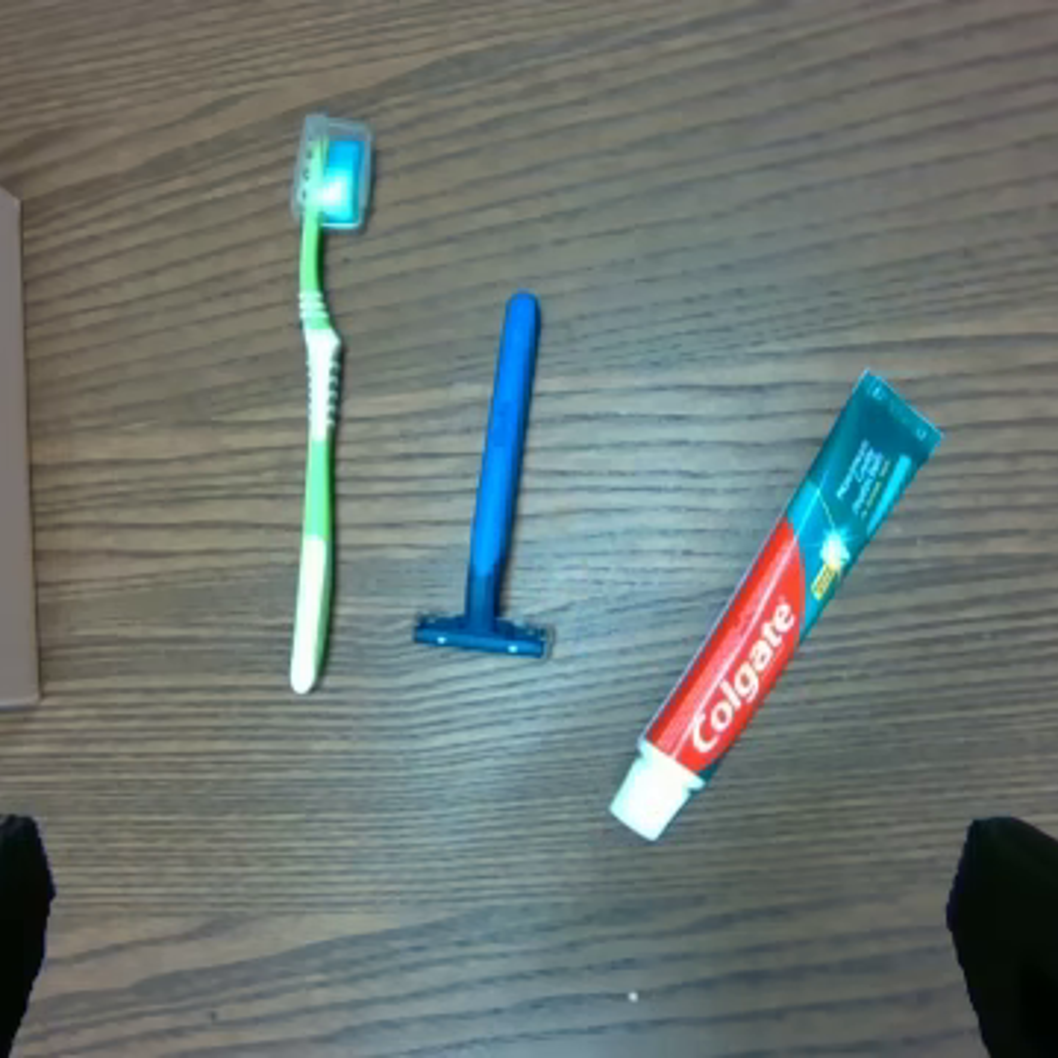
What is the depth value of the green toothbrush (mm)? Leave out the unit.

320

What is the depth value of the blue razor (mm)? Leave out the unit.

290

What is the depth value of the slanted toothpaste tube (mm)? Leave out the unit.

275

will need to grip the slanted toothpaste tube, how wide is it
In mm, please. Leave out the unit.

23

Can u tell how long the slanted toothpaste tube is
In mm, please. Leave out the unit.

144

